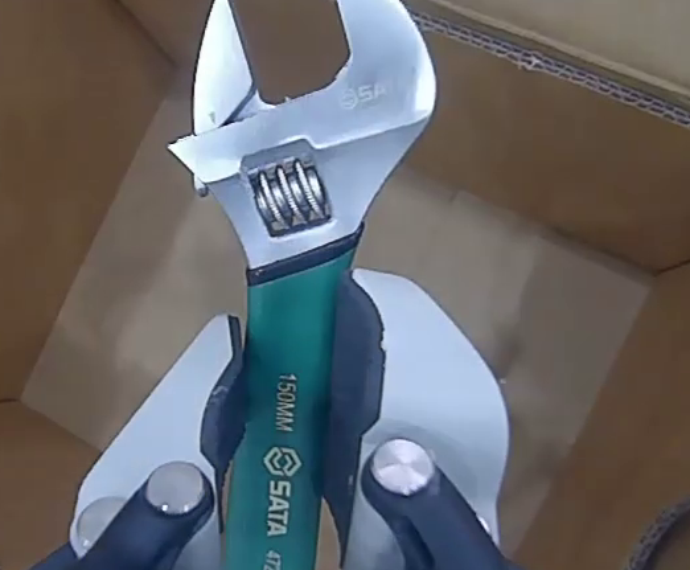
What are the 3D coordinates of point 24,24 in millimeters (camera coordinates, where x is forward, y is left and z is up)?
(252, 131, 105)

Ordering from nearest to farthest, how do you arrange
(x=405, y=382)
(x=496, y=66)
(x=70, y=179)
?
(x=405, y=382)
(x=496, y=66)
(x=70, y=179)

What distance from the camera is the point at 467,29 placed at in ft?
0.656

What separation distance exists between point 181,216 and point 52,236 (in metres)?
0.072

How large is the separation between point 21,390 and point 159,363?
8.7 centimetres

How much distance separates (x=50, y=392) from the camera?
1.185 ft

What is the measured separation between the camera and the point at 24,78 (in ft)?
0.868

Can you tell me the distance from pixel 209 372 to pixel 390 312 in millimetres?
34

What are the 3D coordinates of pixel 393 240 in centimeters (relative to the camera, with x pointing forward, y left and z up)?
(35.4, -2.4, 2.3)

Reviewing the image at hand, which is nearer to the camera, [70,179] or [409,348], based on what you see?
[409,348]

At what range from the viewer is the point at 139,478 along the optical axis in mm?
90

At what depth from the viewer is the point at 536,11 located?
186mm

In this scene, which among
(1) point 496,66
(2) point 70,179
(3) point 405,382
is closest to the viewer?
(3) point 405,382

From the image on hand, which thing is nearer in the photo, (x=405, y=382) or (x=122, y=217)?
(x=405, y=382)

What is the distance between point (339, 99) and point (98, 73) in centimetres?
23.0

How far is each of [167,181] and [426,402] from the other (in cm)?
30.1

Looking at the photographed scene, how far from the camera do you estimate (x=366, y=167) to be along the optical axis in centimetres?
12.1

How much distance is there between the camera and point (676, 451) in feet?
0.700

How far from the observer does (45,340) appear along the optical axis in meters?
0.362

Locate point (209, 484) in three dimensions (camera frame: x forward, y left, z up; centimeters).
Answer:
(8.8, 2.0, -2.9)

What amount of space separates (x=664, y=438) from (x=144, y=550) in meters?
0.207

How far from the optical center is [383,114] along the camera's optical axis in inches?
4.76

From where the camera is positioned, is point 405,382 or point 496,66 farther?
point 496,66
